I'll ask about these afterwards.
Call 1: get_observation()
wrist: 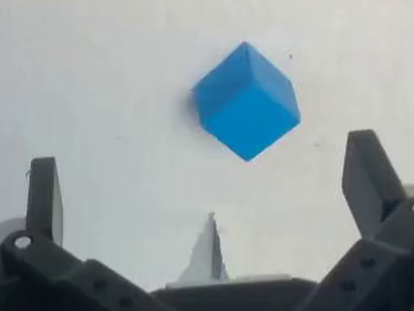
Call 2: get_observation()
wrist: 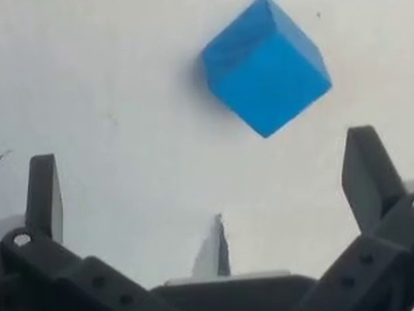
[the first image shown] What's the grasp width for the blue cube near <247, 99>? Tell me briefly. Something like 2.7 in.
